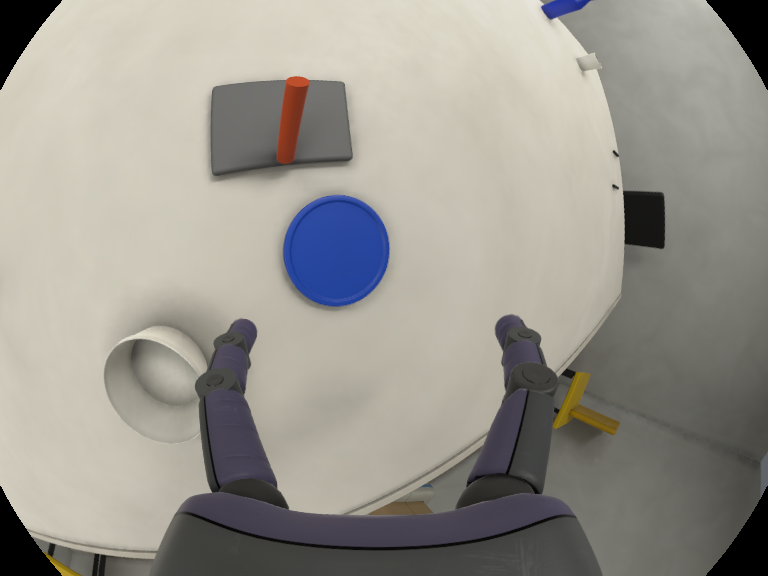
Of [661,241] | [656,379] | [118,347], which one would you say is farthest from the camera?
[656,379]

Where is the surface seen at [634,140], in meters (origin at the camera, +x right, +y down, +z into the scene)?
(2.109, -1.242, 1.193)

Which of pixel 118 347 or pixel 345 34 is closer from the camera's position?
pixel 118 347

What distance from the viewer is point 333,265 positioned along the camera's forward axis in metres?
0.235

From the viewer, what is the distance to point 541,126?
0.388 metres

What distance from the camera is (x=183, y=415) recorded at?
171 millimetres

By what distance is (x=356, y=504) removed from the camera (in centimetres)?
31.5

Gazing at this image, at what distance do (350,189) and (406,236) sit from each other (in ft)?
0.259

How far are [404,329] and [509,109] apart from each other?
401 millimetres

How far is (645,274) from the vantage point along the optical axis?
144.0cm

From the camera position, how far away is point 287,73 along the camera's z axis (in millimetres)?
180

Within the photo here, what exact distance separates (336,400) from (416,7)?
0.550 meters

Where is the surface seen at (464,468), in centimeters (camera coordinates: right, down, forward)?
(66.4, 149.0, 171.7)

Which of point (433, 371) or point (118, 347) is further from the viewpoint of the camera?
point (433, 371)

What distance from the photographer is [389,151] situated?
248 millimetres

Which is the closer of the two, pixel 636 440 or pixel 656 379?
pixel 636 440

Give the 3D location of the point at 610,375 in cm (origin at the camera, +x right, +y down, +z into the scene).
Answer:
(232.7, 89.9, 184.7)

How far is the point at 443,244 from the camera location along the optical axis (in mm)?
302

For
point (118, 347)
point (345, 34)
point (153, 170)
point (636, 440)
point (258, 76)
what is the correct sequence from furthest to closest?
point (636, 440), point (345, 34), point (258, 76), point (153, 170), point (118, 347)

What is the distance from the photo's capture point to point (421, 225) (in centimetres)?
28.3

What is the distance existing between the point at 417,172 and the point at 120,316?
13.27 inches

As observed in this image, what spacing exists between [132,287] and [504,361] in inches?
10.93

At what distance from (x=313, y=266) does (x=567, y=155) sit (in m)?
0.627
